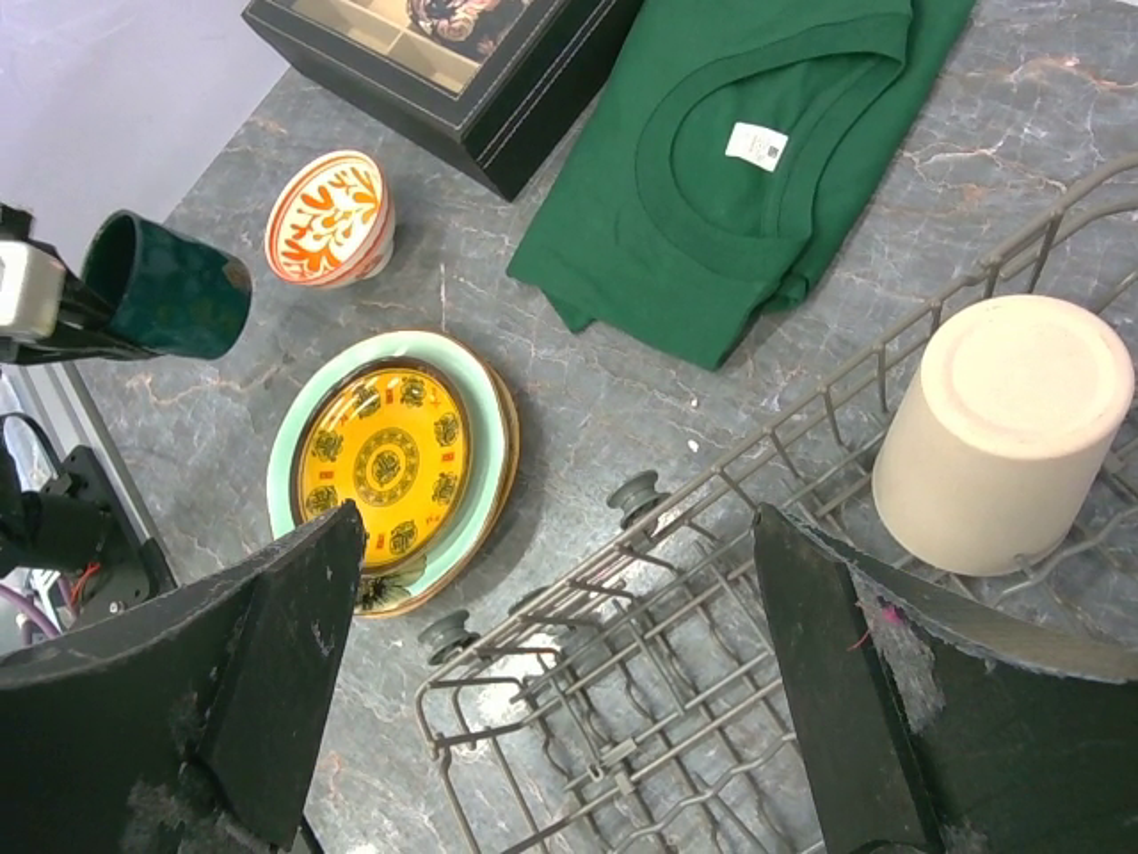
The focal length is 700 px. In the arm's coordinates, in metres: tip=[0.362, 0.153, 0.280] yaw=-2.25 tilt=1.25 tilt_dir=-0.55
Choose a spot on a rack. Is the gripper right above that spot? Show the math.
Rack: at (713, 694)
Spot straight below the gripper: (745, 621)
Error right in the image ~ -0.021 m
Error up in the image ~ -0.038 m
Image right, in the arm's axes = (cos(yaw), sin(yaw)) = (cos(-2.25), sin(-2.25)) = (-0.628, -0.778)
Image up, in the arm's axes = (-sin(yaw), cos(yaw)) = (0.778, -0.628)
Move = error right * image right + error up * image up = -0.021 * (-0.628, -0.778) + (-0.038) * (0.778, -0.628) = (-0.016, 0.040) m
Target = tip + move = (0.362, 0.153) + (-0.016, 0.040) = (0.346, 0.193) m
Length of the move = sqrt((-0.016)**2 + 0.040**2) = 0.043 m
Lined up (within 0.02 m)? 0.043 >= 0.02, so no
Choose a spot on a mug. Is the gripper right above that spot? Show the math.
Mug: at (169, 285)
Spot straight below the gripper: (745, 621)
Error right in the image ~ -0.332 m
Error up in the image ~ 0.217 m
Image right, in the arm's axes = (cos(yaw), sin(yaw)) = (cos(-2.25), sin(-2.25)) = (-0.628, -0.778)
Image up, in the arm's axes = (-sin(yaw), cos(yaw)) = (0.778, -0.628)
Move = error right * image right + error up * image up = -0.332 * (-0.628, -0.778) + 0.217 * (0.778, -0.628) = (0.377, 0.122) m
Target = tip + move = (0.362, 0.153) + (0.377, 0.122) = (0.739, 0.275) m
Length of the move = sqrt(0.377**2 + 0.122**2) = 0.396 m
Lined up (within 0.02 m)? 0.396 >= 0.02, so no
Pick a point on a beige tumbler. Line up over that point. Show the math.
Beige tumbler: at (1001, 436)
Spot straight below the gripper: (745, 621)
Error right in the image ~ 0.110 m
Error up in the image ~ 0.042 m
Image right, in the arm's axes = (cos(yaw), sin(yaw)) = (cos(-2.25), sin(-2.25)) = (-0.628, -0.778)
Image up, in the arm's axes = (-sin(yaw), cos(yaw)) = (0.778, -0.628)
Move = error right * image right + error up * image up = 0.110 * (-0.628, -0.778) + 0.042 * (0.778, -0.628) = (-0.036, -0.112) m
Target = tip + move = (0.362, 0.153) + (-0.036, -0.112) = (0.326, 0.041) m
Length of the move = sqrt((-0.036)**2 + (-0.112)**2) = 0.118 m
Lined up before the move (within 0.02 m)? 0.118 >= 0.02, so no
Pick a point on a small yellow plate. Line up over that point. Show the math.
Small yellow plate: at (379, 459)
Spot straight below the gripper: (745, 621)
Error right in the image ~ -0.235 m
Error up in the image ~ 0.116 m
Image right, in the arm's axes = (cos(yaw), sin(yaw)) = (cos(-2.25), sin(-2.25)) = (-0.628, -0.778)
Image up, in the arm's axes = (-sin(yaw), cos(yaw)) = (0.778, -0.628)
Move = error right * image right + error up * image up = -0.235 * (-0.628, -0.778) + 0.116 * (0.778, -0.628) = (0.238, 0.110) m
Target = tip + move = (0.362, 0.153) + (0.238, 0.110) = (0.600, 0.263) m
Length of the move = sqrt(0.238**2 + 0.110**2) = 0.262 m
Lined up before the move (within 0.02 m)? 0.262 >= 0.02, so no
